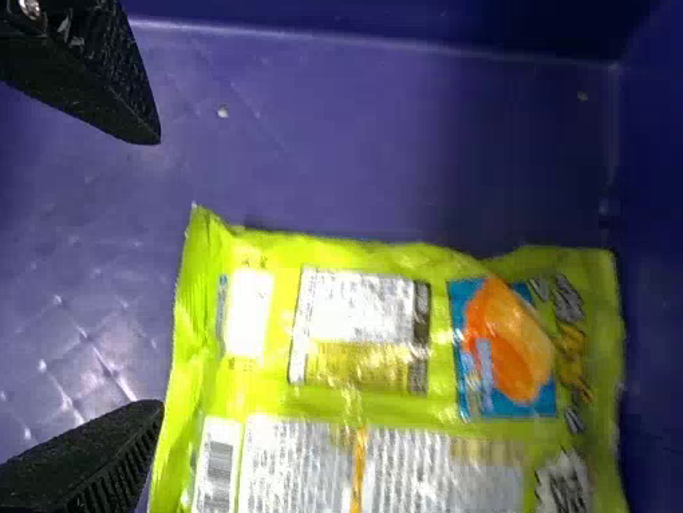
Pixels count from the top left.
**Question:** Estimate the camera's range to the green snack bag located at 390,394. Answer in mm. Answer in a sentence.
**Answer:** It's about 246 mm away.

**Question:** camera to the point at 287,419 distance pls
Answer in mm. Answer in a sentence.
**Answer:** It's 246 mm away.

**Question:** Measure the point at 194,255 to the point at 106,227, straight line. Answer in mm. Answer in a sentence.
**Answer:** That's roughly 82 mm.

